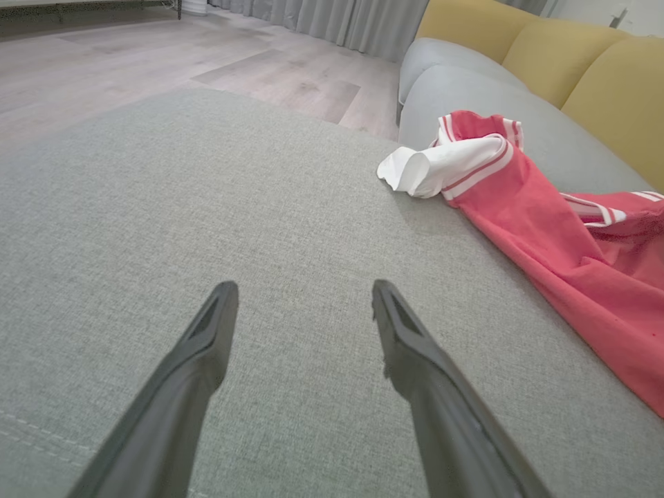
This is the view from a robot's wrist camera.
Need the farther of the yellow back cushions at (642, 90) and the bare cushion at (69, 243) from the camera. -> The yellow back cushions lies farther out.
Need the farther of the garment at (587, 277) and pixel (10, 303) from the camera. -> The garment at (587, 277) lies farther out.
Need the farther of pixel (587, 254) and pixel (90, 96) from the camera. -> Pixel (90, 96) lies farther out.
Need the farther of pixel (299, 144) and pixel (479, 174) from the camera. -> Pixel (299, 144) lies farther out.
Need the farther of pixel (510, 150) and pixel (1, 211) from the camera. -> Pixel (510, 150) lies farther out.
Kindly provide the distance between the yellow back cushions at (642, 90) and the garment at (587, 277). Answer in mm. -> My estimate is 1215mm.
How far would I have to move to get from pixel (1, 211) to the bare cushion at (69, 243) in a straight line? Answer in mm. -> That's roughly 61mm.
